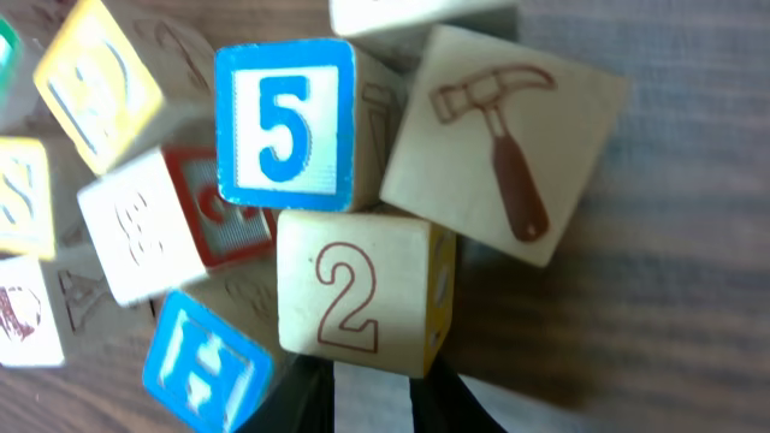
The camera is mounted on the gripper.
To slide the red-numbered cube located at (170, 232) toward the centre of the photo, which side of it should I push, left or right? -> left
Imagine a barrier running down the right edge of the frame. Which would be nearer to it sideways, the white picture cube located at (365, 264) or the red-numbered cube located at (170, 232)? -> the white picture cube
